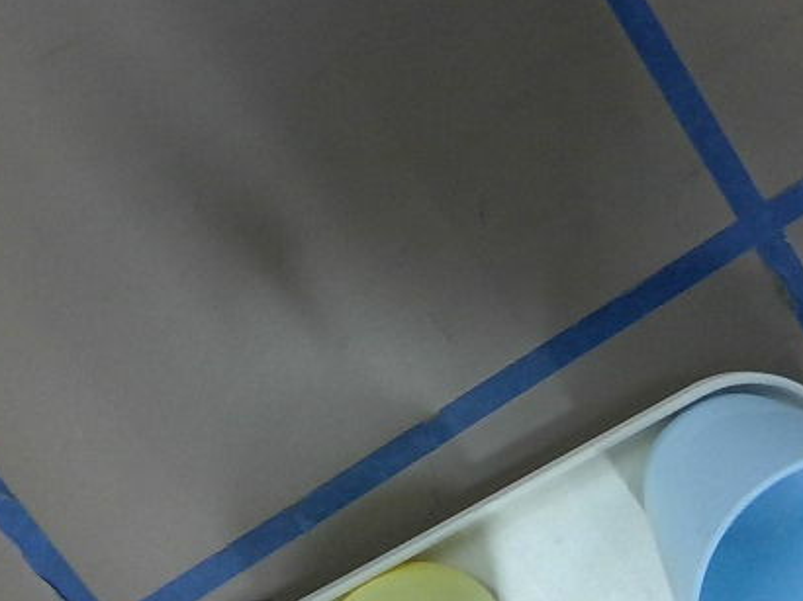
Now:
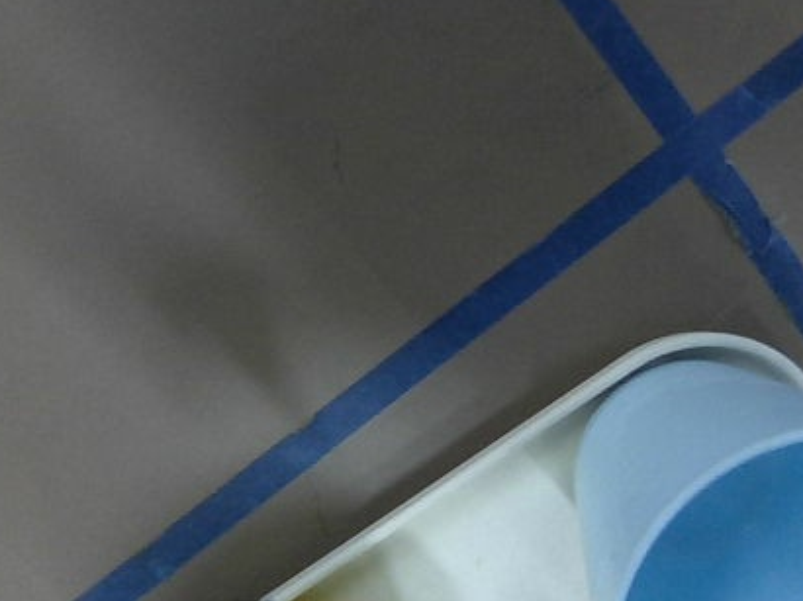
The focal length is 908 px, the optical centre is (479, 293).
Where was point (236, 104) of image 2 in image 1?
[410, 161]
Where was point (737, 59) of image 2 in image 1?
[801, 160]
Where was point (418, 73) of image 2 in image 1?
[553, 149]
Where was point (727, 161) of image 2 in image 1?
[785, 239]
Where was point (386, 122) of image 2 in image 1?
[524, 185]
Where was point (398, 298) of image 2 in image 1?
[517, 323]
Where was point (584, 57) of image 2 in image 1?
[682, 148]
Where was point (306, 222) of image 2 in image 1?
[453, 257]
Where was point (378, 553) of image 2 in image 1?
[480, 526]
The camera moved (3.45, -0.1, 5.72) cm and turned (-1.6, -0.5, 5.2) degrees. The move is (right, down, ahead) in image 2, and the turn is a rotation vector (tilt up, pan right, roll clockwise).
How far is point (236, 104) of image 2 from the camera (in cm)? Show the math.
In image 1: (410, 161)
Lens distortion: small
Without the rotation = (410, 161) rotated by (1.6, 0.5, -5.2) degrees = (405, 142)
Disparity in x = 405 - 236 = 169 px
Pixels from centre = 405 - 479 = -74 px
Depth = (focal length × move right - pixels from centre × move ahead) / disparity = (908 × 3.45 - (-74) × 5.72) / 169 = (3132.6 - (-423.28)) / 169 = 3555.88 / 169 = 21.0 cm
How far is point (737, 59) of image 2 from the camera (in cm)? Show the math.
In image 1: (801, 160)
Lens distortion: small
Without the rotation = (801, 160) rotated by (1.6, 0.5, -5.2) degrees = (797, 104)
Disparity in x = 797 - 737 = 60 px
Pixels from centre = 797 - 479 = 318 px
Depth = (focal length × move right - pixels from centre × move ahead) / disparity = (908 × 3.45 - 318 × 5.72) / 60 = (3132.6 - 1818.96) / 60 = 1313.64 / 60 = 21.9 cm
